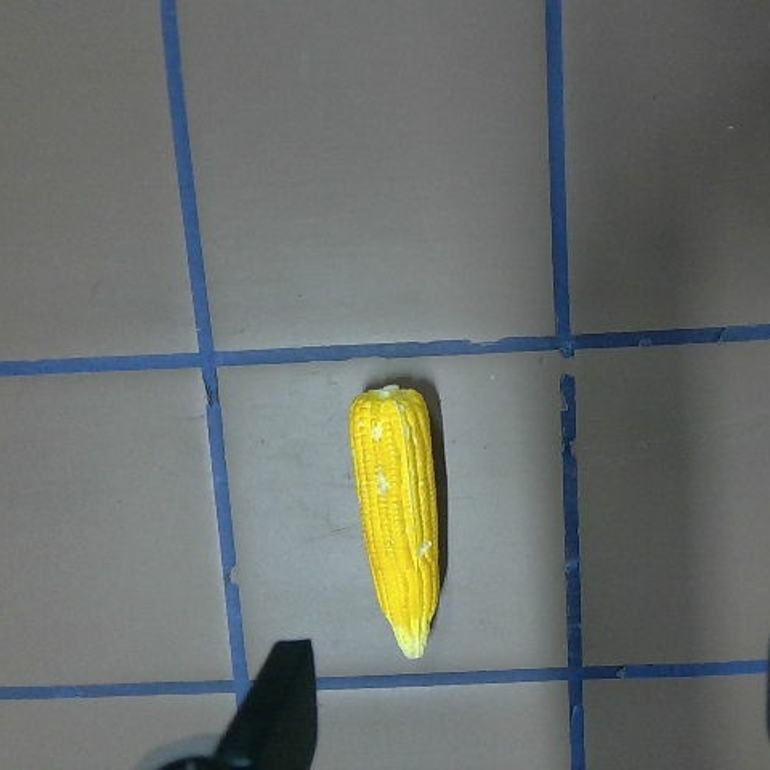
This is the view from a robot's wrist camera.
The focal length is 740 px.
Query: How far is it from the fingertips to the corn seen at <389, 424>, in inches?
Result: Around 12.0 in
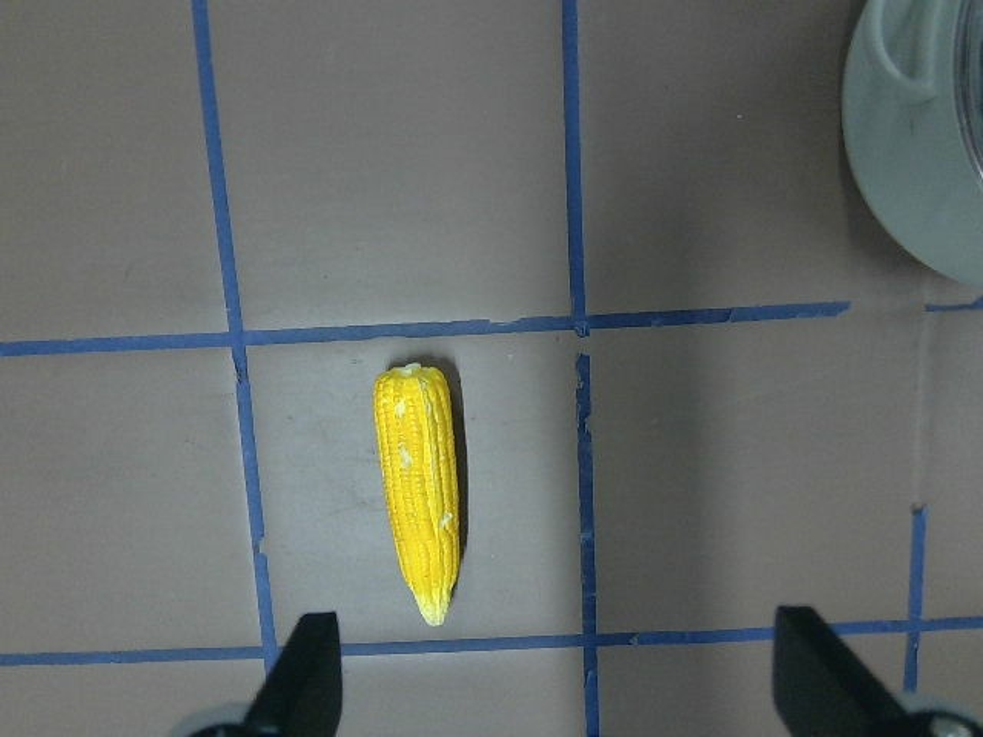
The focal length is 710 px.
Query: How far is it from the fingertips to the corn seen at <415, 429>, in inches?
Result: Around 12.0 in
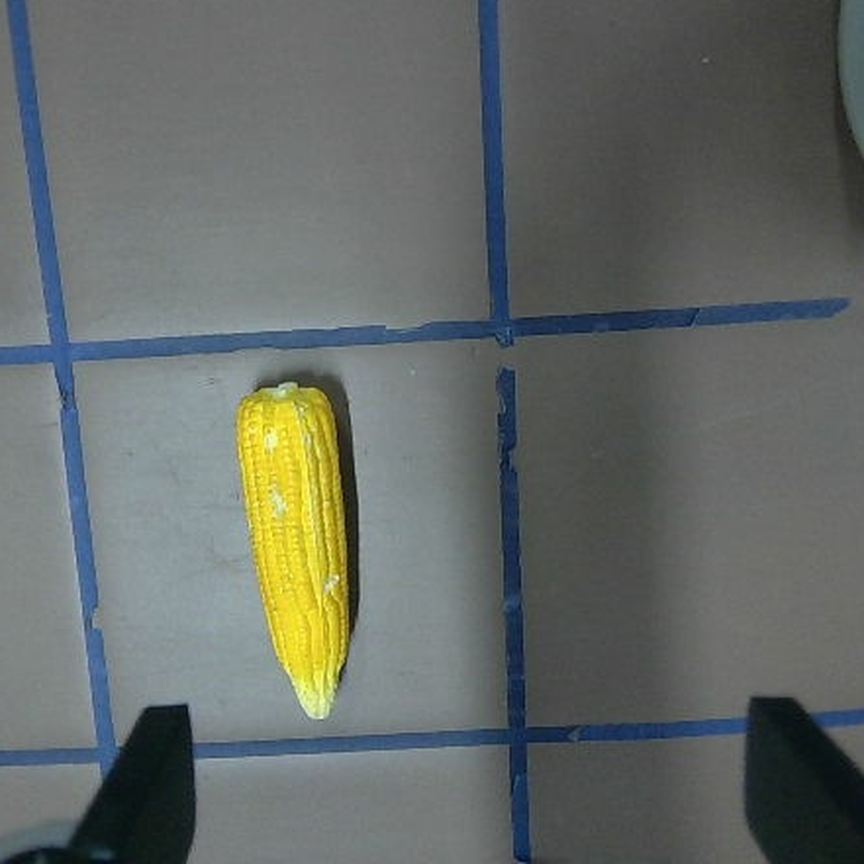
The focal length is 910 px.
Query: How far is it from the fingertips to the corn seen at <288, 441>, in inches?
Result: Around 11.8 in
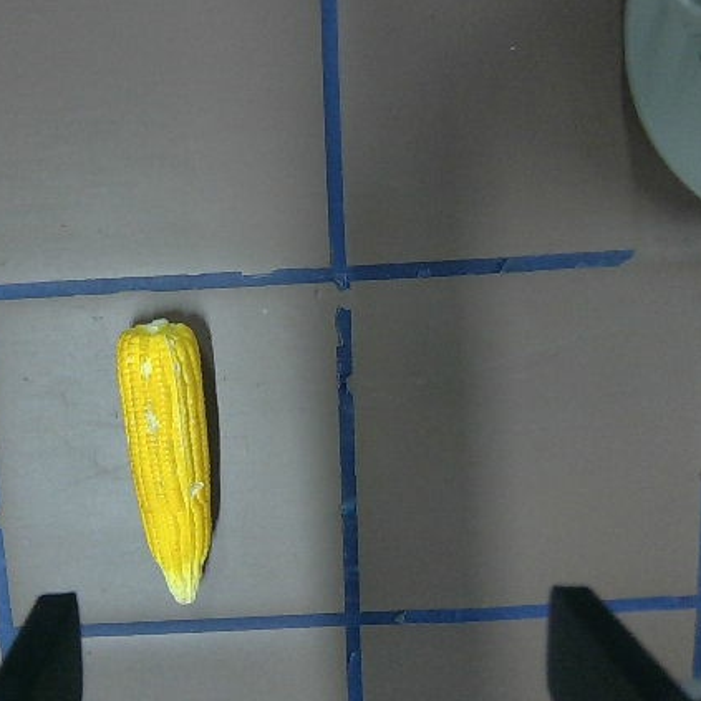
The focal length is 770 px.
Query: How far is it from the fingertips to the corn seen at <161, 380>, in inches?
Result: Around 11.9 in
